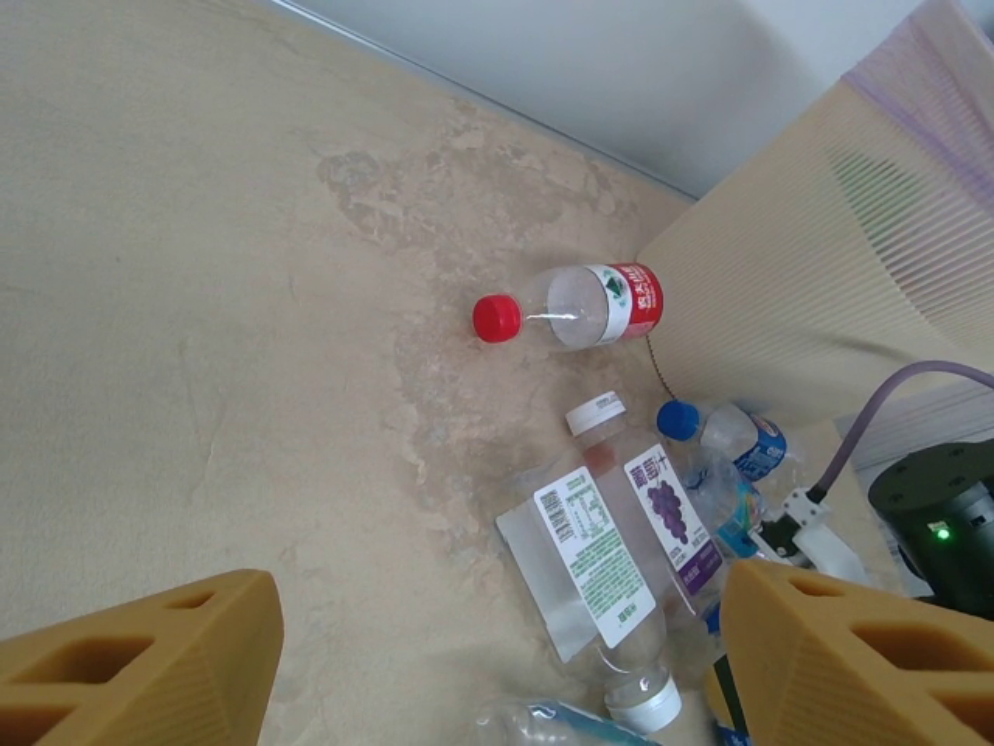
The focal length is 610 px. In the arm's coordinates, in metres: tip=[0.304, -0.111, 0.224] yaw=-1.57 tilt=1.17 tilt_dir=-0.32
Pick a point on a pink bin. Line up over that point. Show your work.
Pink bin: pixel (808, 266)
Going straight down, the gripper lands at: (171, 705)
Gap right in the image ~ 0.316 m
Gap up in the image ~ 0.292 m
Image right, in the arm's axes = (cos(yaw), sin(yaw)) = (cos(-1.57), sin(-1.57)) = (0.001, -1.000)
Image up, in the arm's axes = (-sin(yaw), cos(yaw)) = (1.000, 0.001)
Move = gap right * image right + gap up * image up = 0.316 * (0.001, -1.000) + 0.292 * (1.000, 0.001) = (0.292, -0.316) m
Goal = tip + move = (0.304, -0.111) + (0.292, -0.316) = (0.596, -0.427) m
Length of the move = sqrt(0.292**2 + (-0.316)**2) = 0.430 m
Already lined up (within 0.02 m)? 0.430 >= 0.02, so no
